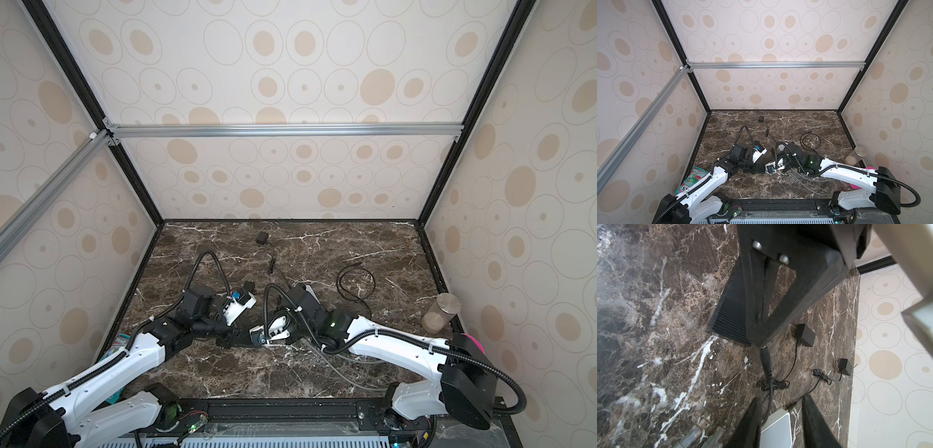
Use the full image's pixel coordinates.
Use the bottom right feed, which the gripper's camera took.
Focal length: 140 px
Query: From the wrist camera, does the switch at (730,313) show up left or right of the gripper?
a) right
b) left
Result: b
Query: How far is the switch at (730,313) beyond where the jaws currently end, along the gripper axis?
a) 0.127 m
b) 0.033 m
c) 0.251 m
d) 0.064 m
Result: a
